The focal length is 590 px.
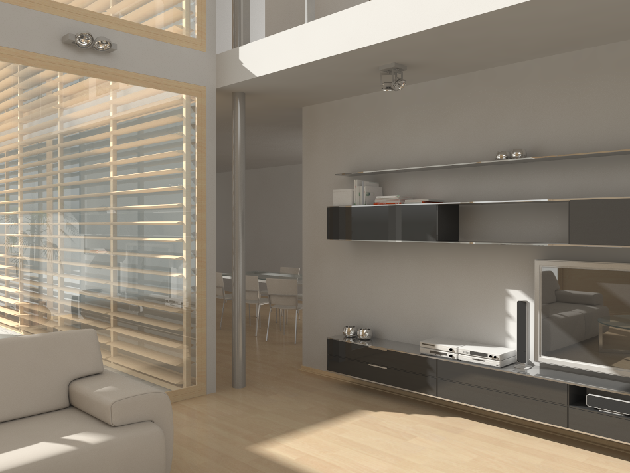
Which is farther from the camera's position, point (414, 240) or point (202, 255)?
point (202, 255)

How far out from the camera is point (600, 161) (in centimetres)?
395

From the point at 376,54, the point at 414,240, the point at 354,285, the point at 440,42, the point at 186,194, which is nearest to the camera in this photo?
the point at 440,42

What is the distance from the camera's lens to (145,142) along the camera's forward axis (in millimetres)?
4765

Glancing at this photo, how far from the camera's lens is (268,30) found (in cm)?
641

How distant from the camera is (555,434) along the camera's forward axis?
13.7 ft

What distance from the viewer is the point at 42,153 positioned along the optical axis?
13.8 feet

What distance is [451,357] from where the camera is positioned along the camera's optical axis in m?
4.50

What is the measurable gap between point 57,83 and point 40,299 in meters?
1.56

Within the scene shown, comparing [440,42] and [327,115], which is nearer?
[440,42]

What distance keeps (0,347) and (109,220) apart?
148 centimetres

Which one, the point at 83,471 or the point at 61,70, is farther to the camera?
the point at 61,70

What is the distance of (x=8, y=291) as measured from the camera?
160 inches

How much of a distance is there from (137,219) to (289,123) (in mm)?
2797

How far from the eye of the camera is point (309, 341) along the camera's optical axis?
6.01 metres

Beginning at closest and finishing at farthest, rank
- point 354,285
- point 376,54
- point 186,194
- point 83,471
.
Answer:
point 83,471, point 376,54, point 186,194, point 354,285

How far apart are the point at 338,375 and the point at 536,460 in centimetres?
232

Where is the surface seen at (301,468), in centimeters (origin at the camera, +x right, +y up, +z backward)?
(-8, -142, -362)

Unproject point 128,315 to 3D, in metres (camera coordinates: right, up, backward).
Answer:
(-1.47, -0.63, -4.69)

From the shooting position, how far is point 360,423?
443 cm

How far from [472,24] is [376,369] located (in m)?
2.84

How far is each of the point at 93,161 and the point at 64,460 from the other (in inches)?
93.7

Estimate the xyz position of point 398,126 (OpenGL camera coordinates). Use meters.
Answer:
(0.74, 0.97, -5.16)
